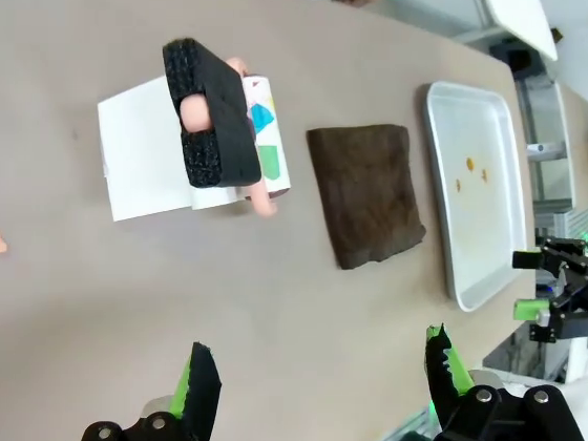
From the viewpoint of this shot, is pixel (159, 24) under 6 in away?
No
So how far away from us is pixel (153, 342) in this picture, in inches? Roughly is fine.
About 12 in from the camera.
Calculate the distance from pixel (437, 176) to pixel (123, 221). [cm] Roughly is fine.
Best guess: 44 cm.
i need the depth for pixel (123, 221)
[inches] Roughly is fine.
About 12 in from the camera.
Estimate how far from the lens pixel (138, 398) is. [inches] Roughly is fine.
Depth: 12 in.
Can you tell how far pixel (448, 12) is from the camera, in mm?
Estimated at 2370 mm.
